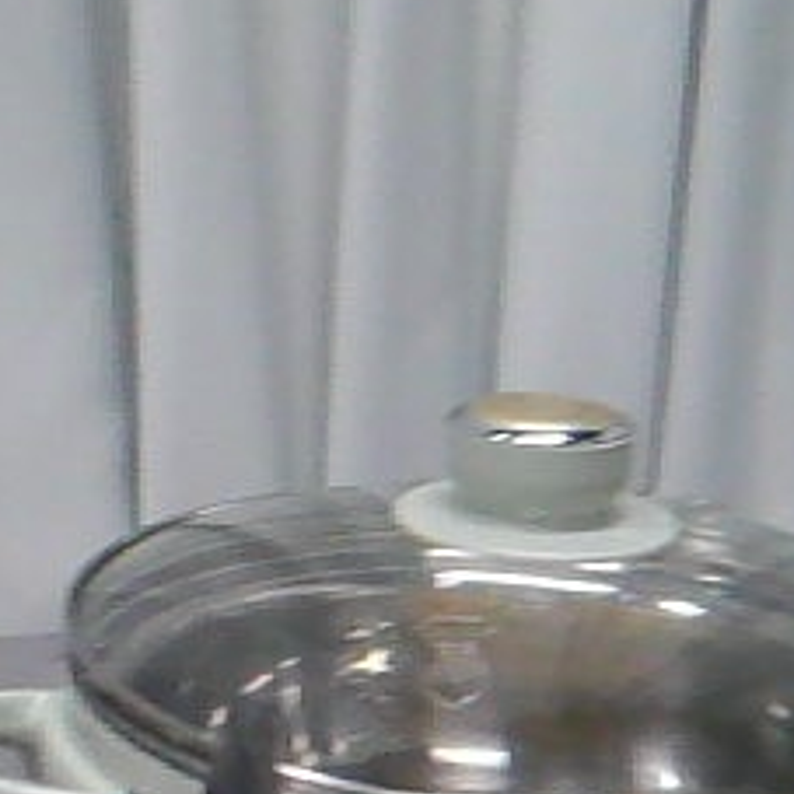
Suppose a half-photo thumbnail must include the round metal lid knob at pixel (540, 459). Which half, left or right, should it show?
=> Right.
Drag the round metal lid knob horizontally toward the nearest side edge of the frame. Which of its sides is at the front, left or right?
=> Right.
